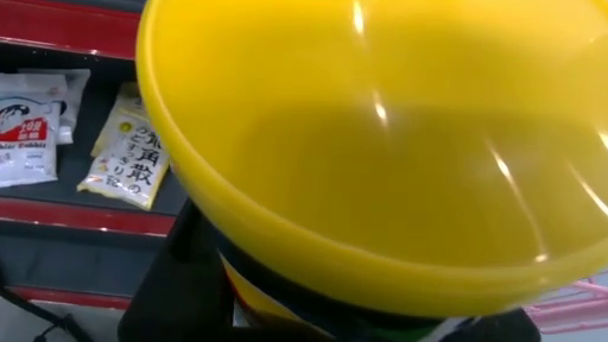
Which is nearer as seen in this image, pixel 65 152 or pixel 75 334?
pixel 65 152

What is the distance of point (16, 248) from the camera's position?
944 millimetres

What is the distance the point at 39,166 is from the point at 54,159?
2.5 cm

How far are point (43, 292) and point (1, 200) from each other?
42.6 cm

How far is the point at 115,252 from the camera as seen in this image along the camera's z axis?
0.989m

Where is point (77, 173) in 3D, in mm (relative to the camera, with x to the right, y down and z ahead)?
(-401, 6, 656)

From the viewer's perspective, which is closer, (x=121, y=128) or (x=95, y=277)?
(x=121, y=128)

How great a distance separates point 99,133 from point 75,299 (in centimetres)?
50.6

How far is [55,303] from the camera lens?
96.5 cm

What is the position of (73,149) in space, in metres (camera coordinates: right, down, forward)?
(-0.425, -0.040, 0.679)

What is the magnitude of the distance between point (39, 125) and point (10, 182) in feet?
0.355

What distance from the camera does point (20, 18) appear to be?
0.307 m

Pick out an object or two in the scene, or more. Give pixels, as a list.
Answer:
- yellow-lidded cylindrical chip can [393,112]

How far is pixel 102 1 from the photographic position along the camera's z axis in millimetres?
309

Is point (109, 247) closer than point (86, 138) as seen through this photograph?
No

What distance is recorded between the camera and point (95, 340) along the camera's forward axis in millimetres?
967

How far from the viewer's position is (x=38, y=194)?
627 millimetres

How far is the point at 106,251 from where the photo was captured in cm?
98.6
